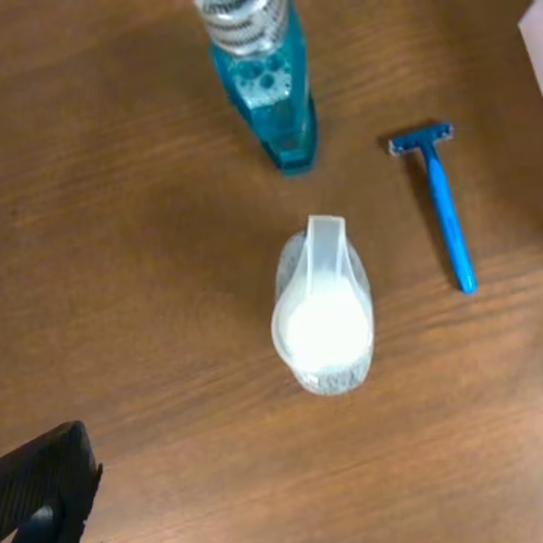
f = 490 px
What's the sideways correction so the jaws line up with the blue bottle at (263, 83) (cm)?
2.8 centimeters left, approximately.
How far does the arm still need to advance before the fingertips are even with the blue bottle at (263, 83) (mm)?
Roughly 144 millimeters.
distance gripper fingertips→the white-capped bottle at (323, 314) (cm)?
I estimate 7.5 centimeters.
